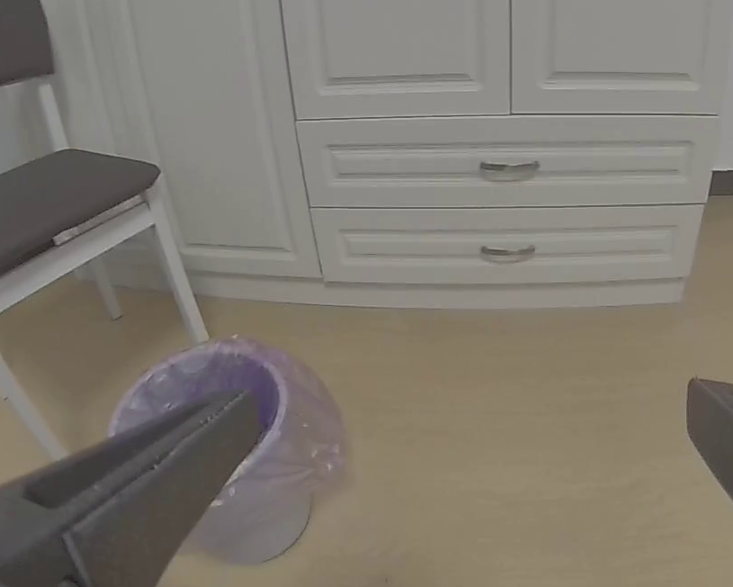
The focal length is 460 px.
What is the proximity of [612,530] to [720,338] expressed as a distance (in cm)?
49.3

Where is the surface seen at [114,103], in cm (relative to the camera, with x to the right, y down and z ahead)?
(-55.7, -36.8, 90.8)

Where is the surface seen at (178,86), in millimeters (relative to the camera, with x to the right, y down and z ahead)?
(-386, -381, 847)

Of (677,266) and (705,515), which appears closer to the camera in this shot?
(705,515)

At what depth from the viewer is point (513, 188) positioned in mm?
815

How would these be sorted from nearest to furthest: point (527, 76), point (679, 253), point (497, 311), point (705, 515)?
point (705, 515) → point (527, 76) → point (679, 253) → point (497, 311)

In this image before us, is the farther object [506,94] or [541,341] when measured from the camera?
[541,341]

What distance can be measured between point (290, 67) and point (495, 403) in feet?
2.282

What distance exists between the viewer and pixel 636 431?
70.5 cm

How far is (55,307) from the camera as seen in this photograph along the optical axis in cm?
120.4

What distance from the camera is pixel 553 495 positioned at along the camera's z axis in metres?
0.660

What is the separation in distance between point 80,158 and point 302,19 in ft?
1.605

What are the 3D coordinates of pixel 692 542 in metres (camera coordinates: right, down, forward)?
(0.421, 0.377, 0.539)

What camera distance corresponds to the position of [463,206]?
0.862 metres

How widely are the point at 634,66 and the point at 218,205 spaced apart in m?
0.873

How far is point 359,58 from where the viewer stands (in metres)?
0.734

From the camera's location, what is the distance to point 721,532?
1.746 feet

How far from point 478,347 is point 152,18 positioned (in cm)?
90.8

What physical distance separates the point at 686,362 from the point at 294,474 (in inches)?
28.65

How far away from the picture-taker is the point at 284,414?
56.3 cm

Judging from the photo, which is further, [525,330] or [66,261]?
[525,330]

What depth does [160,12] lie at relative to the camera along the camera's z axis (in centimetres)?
76.0

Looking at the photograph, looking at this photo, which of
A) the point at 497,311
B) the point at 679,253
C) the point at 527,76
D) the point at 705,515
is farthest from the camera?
the point at 497,311
